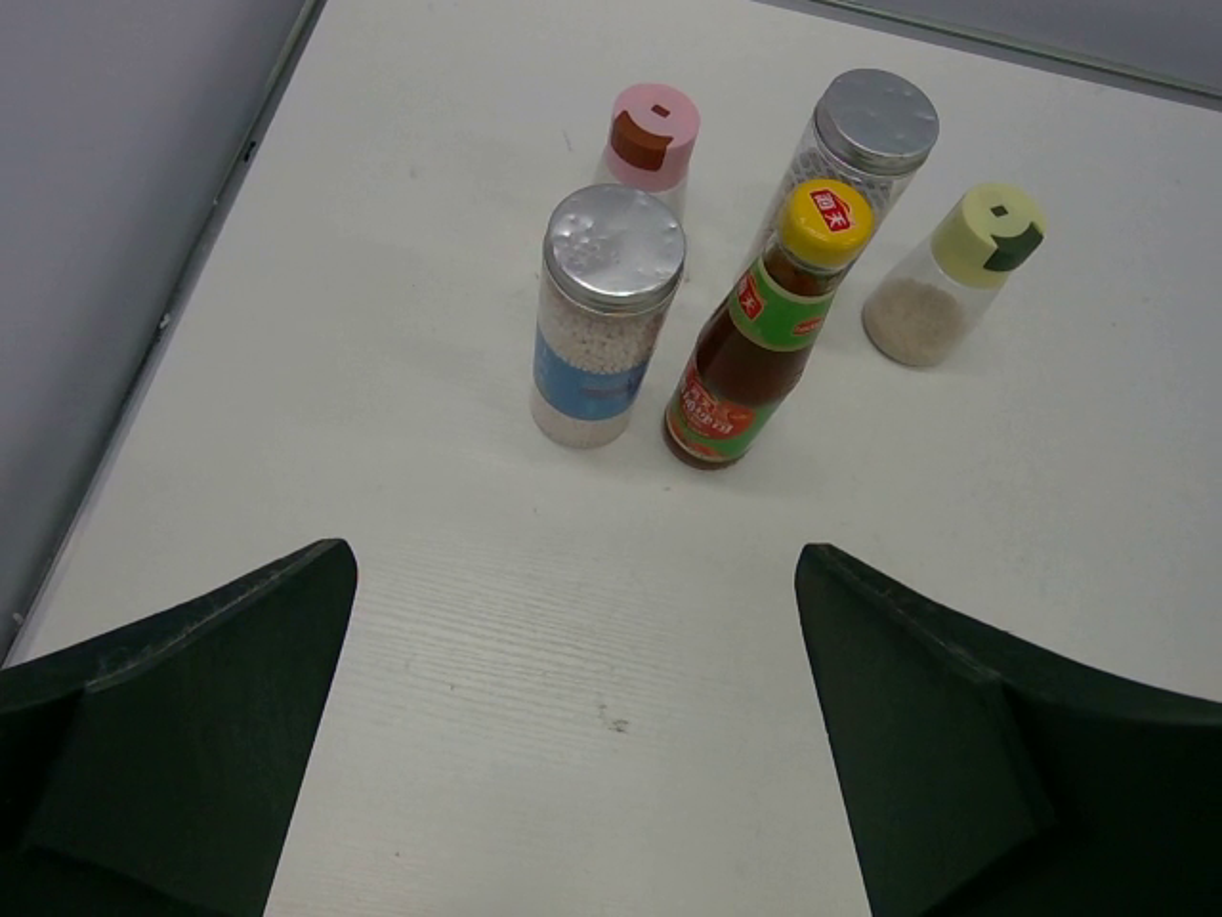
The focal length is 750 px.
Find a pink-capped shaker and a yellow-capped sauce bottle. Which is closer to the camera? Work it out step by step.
Pink-capped shaker: pixel (655, 119), depth ~ 37.8 cm
Yellow-capped sauce bottle: pixel (753, 348), depth ~ 31.3 cm
Compare the depths: 31.3 < 37.8
Answer: yellow-capped sauce bottle
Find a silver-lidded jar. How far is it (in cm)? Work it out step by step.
Location: (613, 243)
Endpoints: (539, 311), (663, 321)
Apparent span = sqrt((663 - 539)**2 + (321 - 311)**2) = 124 px
True span ~ 5.2 cm
Depth = focal length * true span / apparent span = 750 * 5.2 / 124 = 31.5 cm
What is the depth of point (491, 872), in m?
0.337
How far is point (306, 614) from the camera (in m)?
0.125
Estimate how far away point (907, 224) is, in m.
0.510
